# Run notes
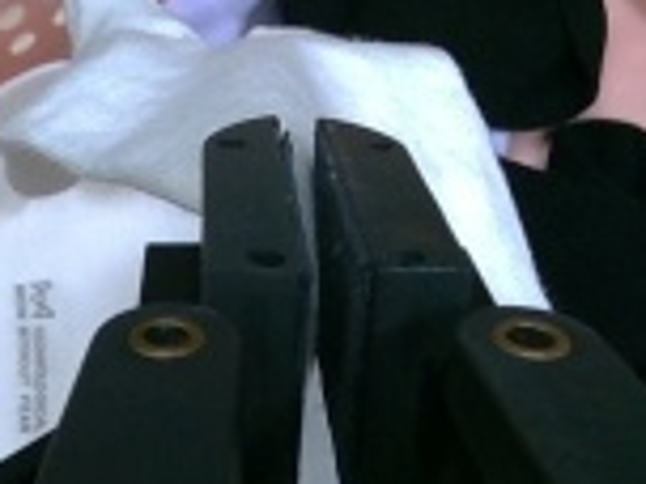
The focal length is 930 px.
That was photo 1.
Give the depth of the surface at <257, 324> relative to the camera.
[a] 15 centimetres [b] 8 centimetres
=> [b] 8 centimetres
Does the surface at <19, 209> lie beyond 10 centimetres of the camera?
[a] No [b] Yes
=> [b] Yes
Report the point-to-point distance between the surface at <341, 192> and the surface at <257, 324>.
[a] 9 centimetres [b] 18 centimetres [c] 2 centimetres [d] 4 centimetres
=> [c] 2 centimetres
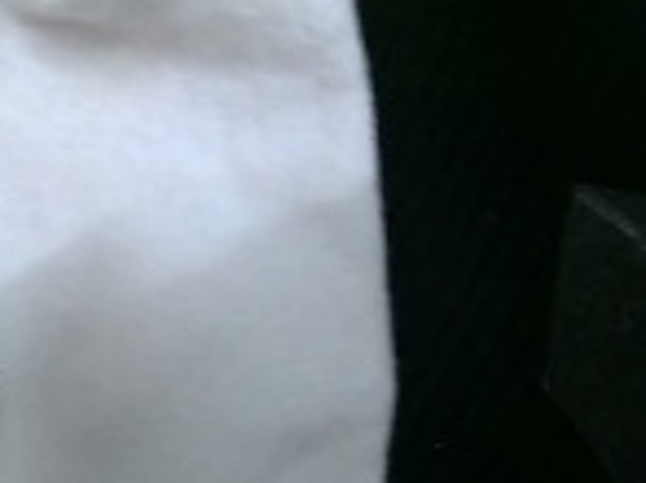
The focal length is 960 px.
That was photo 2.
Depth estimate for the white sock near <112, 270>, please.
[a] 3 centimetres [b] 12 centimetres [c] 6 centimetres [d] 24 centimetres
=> [b] 12 centimetres
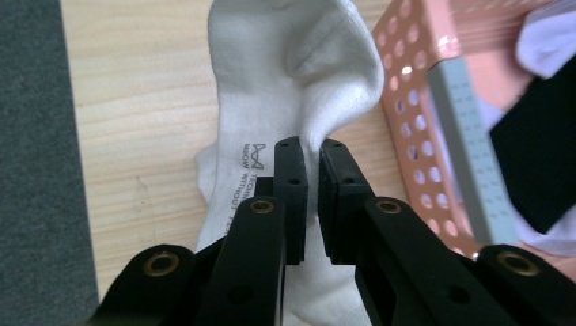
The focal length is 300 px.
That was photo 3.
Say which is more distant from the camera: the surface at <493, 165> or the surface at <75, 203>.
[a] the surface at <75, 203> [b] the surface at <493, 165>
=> [a] the surface at <75, 203>
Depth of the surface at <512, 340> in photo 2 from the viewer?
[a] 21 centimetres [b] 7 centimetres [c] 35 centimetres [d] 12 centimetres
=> [d] 12 centimetres
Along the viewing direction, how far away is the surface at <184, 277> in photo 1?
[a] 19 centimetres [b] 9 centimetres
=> [b] 9 centimetres
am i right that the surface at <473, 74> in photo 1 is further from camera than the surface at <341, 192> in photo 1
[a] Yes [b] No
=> [a] Yes
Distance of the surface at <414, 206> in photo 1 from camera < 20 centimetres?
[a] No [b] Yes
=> [b] Yes
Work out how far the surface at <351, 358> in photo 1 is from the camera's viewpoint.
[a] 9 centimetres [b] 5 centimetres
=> [a] 9 centimetres
